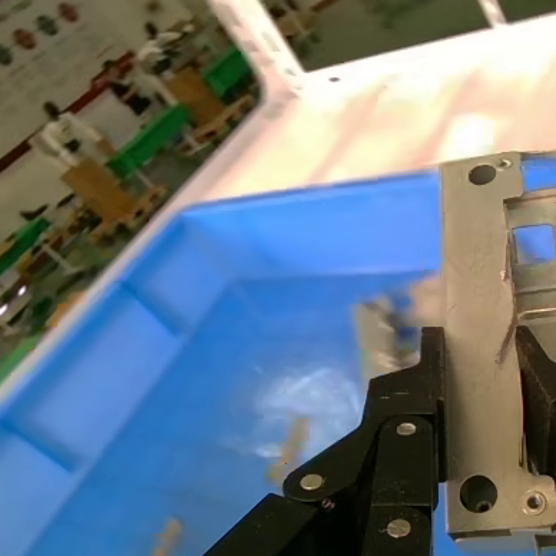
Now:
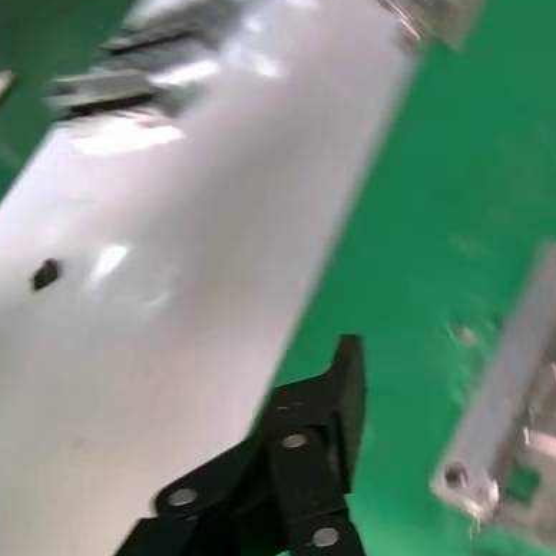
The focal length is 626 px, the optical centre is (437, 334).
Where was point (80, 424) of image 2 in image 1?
out of view
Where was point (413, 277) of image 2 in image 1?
out of view
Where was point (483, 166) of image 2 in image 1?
out of view
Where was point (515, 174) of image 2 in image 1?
out of view
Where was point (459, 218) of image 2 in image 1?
out of view
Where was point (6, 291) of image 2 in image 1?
out of view
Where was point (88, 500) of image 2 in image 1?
out of view
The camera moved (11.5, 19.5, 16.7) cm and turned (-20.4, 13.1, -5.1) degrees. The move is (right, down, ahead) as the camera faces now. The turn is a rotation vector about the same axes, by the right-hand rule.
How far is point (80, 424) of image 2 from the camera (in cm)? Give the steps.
Same point in image 1: out of view, so can't triangulate
Depth by eye: about 44.7 cm
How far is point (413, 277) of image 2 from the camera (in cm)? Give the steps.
Same point in image 1: out of view, so can't triangulate
Depth by eye: about 29.0 cm
